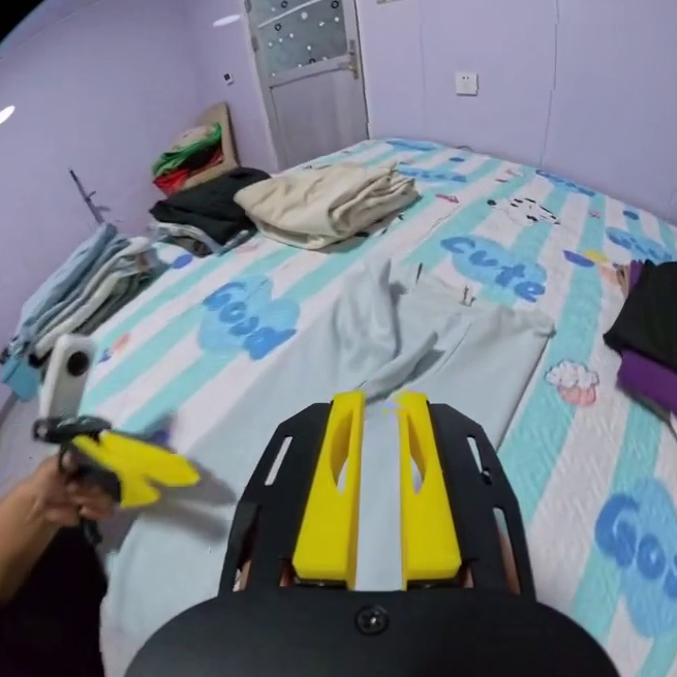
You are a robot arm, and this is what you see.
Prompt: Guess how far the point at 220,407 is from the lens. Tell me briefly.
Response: Close to 375 mm.

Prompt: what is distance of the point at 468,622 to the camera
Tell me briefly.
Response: It's about 32 mm away.

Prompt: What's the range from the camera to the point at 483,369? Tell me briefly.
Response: It's about 342 mm away.

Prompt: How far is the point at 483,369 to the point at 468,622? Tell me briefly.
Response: Best guess: 351 mm.

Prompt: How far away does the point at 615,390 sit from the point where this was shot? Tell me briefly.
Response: The camera is 276 mm from the point at 615,390.

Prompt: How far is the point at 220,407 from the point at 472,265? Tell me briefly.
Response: About 490 mm apart.

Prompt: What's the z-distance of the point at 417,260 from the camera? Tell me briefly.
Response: That's 536 mm.

